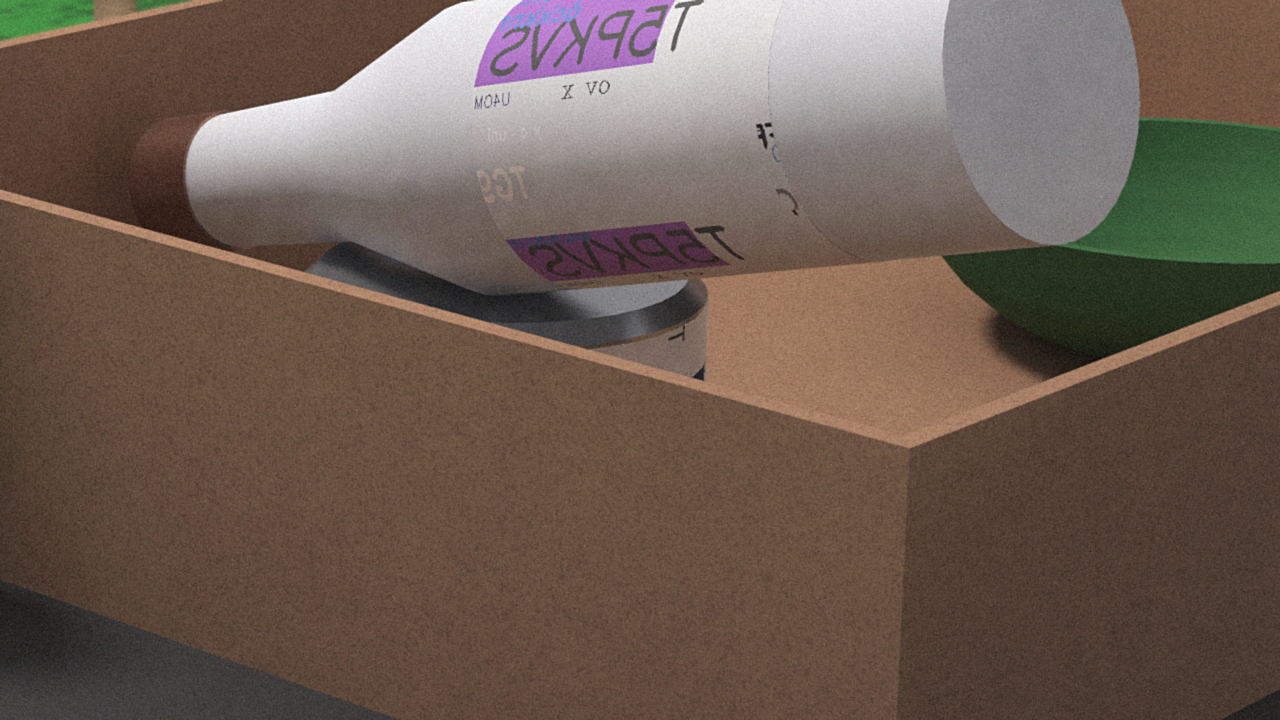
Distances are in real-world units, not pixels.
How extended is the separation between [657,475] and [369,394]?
6.4 centimetres

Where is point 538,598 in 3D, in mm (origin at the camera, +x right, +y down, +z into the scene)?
(-17, 40, 730)

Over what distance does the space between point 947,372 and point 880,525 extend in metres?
0.275

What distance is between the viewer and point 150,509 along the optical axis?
78.8 centimetres

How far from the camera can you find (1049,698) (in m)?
0.721

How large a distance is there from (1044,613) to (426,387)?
0.112 meters

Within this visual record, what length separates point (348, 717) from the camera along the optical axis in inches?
29.85

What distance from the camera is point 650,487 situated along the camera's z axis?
0.709 m

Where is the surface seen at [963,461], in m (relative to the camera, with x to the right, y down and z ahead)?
(0.051, 0.016, 0.685)

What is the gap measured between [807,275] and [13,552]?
266mm

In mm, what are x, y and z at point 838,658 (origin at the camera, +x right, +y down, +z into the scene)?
(32, 48, 691)

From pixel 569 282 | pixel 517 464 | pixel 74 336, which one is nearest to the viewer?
pixel 517 464

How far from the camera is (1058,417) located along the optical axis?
70.5 cm

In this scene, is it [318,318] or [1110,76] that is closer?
[318,318]

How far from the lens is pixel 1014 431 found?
695 millimetres

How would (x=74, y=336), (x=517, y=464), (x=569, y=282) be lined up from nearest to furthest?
(x=517, y=464) < (x=74, y=336) < (x=569, y=282)

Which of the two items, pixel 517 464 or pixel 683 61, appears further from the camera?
pixel 683 61

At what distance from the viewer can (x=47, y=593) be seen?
2.662 feet

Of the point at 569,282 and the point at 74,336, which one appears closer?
the point at 74,336

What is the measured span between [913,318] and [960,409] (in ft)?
0.221

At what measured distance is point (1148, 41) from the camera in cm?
110.2

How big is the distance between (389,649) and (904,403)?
20.5 cm

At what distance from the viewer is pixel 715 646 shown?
70.7 cm
